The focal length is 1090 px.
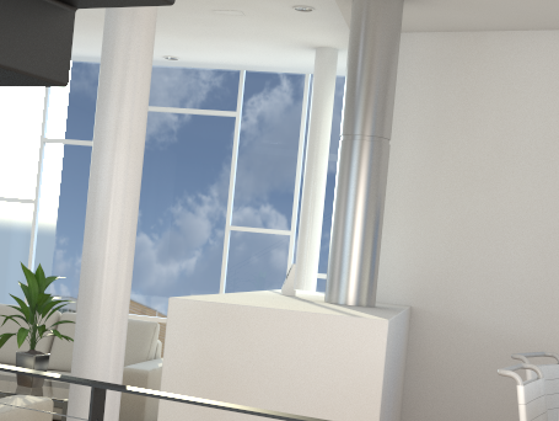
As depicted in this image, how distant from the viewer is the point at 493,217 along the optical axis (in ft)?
17.3

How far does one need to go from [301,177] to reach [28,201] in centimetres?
217

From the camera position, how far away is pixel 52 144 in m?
8.51

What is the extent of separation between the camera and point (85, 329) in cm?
302

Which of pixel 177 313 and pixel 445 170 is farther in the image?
pixel 445 170

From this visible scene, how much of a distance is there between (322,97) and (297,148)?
1131mm

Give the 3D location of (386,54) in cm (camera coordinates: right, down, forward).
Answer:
(45, -66, 470)

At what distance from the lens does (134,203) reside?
10.1 ft

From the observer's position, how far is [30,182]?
8.52 metres

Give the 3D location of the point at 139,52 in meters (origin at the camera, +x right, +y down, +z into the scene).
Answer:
(-0.39, -0.44, 3.06)

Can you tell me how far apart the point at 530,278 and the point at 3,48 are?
3.58 meters

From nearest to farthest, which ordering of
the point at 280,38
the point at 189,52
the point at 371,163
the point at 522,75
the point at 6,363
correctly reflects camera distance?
the point at 371,163
the point at 522,75
the point at 6,363
the point at 280,38
the point at 189,52

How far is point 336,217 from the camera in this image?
471cm

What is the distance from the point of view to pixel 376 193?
4.68 m

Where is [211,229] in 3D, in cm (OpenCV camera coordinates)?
(-51, 15, 826)

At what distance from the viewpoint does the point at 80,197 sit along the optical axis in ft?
27.7

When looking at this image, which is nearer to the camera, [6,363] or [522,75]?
[522,75]

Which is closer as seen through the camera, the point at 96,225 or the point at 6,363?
the point at 96,225

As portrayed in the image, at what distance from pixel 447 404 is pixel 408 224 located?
35.3 inches

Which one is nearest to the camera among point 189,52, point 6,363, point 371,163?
point 371,163

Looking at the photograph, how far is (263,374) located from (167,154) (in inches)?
192

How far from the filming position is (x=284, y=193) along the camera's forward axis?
8187 mm

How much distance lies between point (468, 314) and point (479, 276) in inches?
7.5
